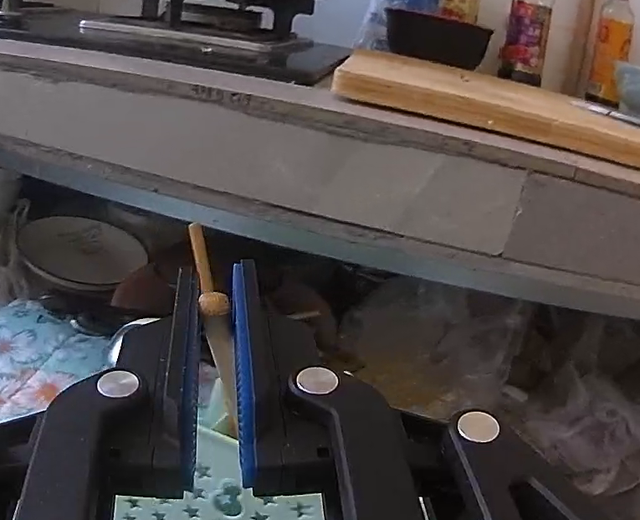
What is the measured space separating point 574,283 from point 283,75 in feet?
0.83

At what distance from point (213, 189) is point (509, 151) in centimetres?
18.8

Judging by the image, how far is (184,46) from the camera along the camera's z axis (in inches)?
16.84

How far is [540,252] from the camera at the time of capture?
0.31m

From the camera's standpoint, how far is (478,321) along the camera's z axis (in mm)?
586

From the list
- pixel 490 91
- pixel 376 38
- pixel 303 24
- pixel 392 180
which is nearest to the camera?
pixel 392 180

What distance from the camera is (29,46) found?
0.35 m

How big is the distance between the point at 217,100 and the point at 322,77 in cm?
11.8

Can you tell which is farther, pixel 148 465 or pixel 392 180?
pixel 392 180

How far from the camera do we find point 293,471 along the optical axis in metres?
0.07

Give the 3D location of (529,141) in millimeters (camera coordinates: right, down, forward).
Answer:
(140, -71, 314)

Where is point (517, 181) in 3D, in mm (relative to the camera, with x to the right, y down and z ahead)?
(121, -43, 296)

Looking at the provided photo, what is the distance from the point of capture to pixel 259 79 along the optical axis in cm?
34.5

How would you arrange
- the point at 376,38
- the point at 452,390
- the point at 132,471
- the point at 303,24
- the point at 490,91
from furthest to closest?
the point at 303,24
the point at 376,38
the point at 452,390
the point at 490,91
the point at 132,471

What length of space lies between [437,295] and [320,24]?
49.2cm

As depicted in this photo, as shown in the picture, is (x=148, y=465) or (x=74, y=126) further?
(x=74, y=126)

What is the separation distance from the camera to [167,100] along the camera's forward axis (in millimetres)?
306

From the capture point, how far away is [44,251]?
2.182 feet

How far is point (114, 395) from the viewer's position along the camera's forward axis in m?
0.08

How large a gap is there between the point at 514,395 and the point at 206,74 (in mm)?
557

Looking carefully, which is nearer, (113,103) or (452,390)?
(113,103)

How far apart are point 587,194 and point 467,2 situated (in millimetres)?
519

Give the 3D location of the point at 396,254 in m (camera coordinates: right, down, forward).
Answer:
(0.049, -0.003, 0.332)
